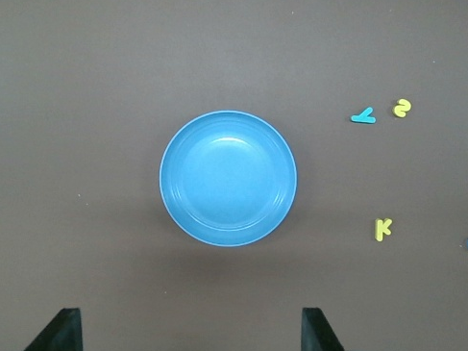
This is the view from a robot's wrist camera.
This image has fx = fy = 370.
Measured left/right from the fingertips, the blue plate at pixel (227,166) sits 2.6 centimetres right.
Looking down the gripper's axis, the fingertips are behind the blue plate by 39.2 centimetres.
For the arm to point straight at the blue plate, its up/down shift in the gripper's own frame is 4.1 centimetres up.
